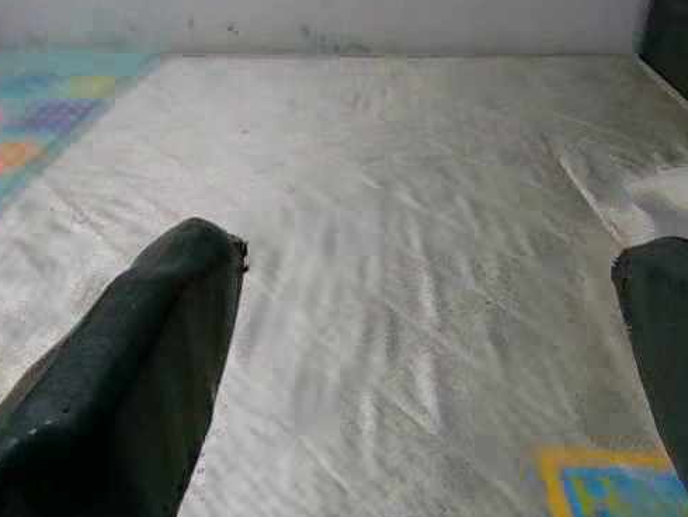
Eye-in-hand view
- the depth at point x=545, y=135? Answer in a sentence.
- Looking through the camera, point x=545, y=135 is about 105.5 centimetres away.
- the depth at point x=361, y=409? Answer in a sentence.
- Looking through the camera, point x=361, y=409 is about 59.3 centimetres away.
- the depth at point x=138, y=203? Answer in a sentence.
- Looking through the camera, point x=138, y=203 is about 93.6 centimetres away.
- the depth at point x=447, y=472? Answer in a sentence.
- Looking through the camera, point x=447, y=472 is about 53.1 centimetres away.
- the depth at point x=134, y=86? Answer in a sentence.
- Looking through the camera, point x=134, y=86 is about 133.8 centimetres away.
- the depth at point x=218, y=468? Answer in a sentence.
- Looking through the camera, point x=218, y=468 is about 55.1 centimetres away.
